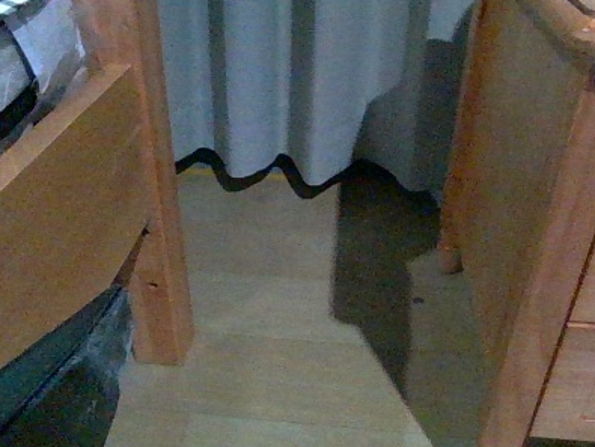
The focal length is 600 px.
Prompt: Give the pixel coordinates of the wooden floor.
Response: x=285, y=420

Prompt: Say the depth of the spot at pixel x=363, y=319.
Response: 31.6 inches

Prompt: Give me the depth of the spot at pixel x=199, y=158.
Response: 45.5 inches

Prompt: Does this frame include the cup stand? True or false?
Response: False

